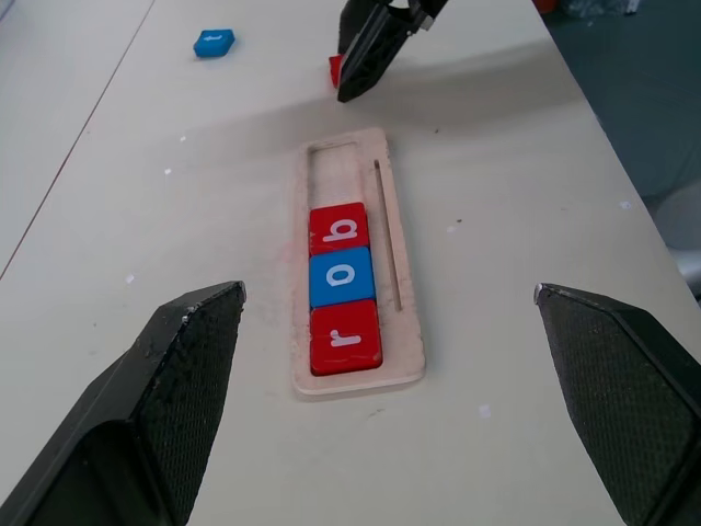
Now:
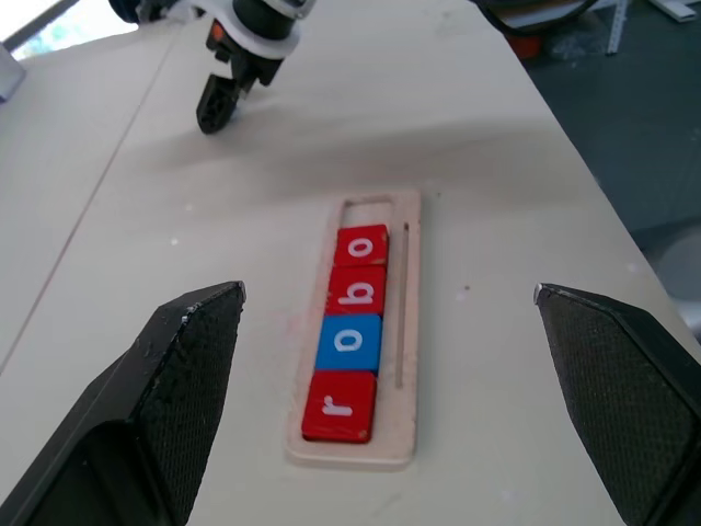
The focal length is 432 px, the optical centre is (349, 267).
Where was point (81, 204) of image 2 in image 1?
[73, 136]
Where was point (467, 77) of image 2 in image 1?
[477, 18]
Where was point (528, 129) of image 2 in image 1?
[536, 74]
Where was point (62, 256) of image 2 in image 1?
[54, 188]
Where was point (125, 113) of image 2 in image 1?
[119, 45]
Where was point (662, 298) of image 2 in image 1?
[657, 245]
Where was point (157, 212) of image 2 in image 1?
[150, 145]
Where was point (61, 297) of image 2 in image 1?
[53, 227]
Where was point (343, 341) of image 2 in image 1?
[335, 276]
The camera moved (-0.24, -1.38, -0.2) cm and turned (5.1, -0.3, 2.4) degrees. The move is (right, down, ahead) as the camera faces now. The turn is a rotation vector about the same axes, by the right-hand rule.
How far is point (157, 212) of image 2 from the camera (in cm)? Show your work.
Match in image 1: (150, 145)
Lens distortion: small
Without the rotation = (150, 145) rotated by (-5.1, 0.3, -2.4) degrees = (153, 194)
Parallax in y = 194 - 212 = -18 px
Pixels from centre = 194 - 267 = -73 px
Depth = (focal length * move down - pixels from centre * move ahead) / parallax = (432 * (-1.38) - (-73) * (-0.2)) / (-18) = (-596.16 - 14.6) / (-18) = -610.76 / (-18) = 33.9 cm
